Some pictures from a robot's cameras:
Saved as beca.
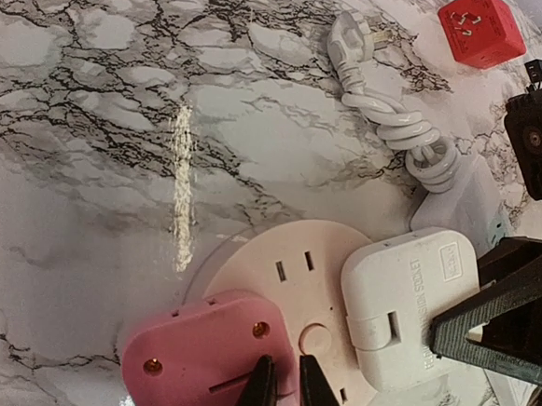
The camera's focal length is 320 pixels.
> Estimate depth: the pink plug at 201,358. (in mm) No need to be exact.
Looks like 86 mm.
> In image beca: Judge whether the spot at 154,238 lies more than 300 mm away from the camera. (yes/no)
no
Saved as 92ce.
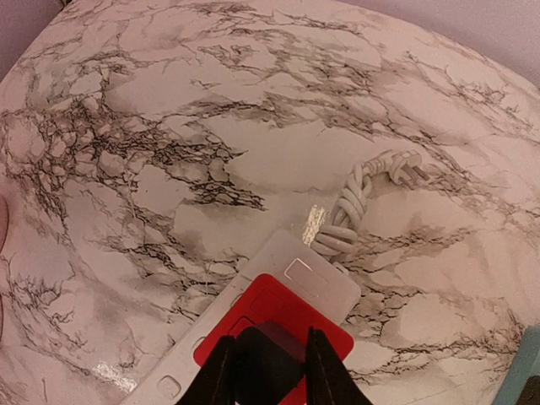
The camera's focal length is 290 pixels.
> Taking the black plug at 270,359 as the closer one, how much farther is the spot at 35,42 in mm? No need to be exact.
291 mm behind.
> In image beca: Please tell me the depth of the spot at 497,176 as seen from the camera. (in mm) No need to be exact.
It's about 252 mm away.
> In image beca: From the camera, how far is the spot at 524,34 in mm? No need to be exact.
Around 387 mm.
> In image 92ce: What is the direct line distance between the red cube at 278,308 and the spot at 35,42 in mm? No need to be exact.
About 621 mm.
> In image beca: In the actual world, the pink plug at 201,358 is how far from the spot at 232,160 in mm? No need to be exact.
I get 88 mm.
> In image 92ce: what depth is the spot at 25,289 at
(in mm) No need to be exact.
Looks like 229 mm.
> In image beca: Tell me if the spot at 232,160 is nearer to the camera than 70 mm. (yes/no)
no
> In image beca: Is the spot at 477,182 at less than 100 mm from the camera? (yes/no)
no
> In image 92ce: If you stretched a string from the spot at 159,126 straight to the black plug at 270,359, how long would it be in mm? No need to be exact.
Best guess: 253 mm.
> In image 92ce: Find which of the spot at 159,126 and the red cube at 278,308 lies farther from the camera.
It would be the spot at 159,126.
